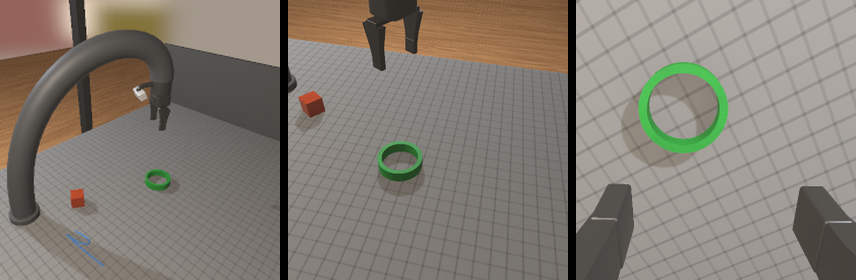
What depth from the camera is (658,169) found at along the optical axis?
366 millimetres

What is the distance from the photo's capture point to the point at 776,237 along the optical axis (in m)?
0.411

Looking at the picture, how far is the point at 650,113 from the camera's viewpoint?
345 millimetres

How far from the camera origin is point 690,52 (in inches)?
12.97

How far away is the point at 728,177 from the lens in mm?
378

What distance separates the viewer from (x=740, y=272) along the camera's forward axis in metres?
0.425

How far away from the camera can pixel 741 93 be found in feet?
1.140

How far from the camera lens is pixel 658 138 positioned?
32.9 cm
